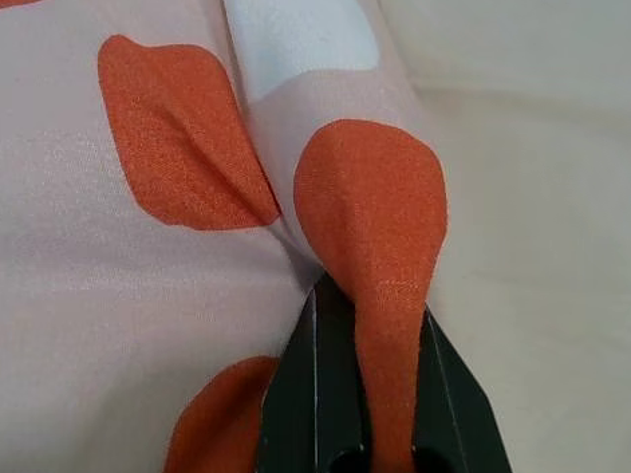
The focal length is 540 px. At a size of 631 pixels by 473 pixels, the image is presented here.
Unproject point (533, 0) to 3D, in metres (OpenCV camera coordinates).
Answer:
(0.119, -0.129, 0.290)

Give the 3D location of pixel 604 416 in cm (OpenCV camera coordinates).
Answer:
(8.0, 5.0, 15.3)

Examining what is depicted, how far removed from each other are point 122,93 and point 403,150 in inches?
2.15

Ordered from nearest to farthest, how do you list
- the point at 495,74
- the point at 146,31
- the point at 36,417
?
the point at 36,417
the point at 146,31
the point at 495,74

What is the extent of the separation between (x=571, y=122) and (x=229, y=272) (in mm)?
190

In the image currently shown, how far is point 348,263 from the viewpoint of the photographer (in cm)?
7.6

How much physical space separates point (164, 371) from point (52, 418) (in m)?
0.017

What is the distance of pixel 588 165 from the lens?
8.44 inches

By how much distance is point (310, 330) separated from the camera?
75 millimetres

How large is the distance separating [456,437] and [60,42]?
0.099m

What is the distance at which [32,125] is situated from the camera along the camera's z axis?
95 millimetres

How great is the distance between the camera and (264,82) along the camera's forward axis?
4.02 inches

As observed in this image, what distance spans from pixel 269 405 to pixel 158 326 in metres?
0.031

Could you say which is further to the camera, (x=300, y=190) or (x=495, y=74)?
(x=495, y=74)

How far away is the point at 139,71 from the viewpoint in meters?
0.105

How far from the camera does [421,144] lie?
89 mm

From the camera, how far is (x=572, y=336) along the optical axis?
0.170 m

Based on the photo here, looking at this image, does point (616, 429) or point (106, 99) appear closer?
point (106, 99)

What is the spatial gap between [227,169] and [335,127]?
2.4 centimetres

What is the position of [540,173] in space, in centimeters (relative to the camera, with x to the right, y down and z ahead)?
(9.0, -2.5, 21.6)

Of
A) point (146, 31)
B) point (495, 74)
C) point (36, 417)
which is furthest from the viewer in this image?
point (495, 74)

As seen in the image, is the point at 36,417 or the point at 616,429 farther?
the point at 616,429

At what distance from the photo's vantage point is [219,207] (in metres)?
0.100
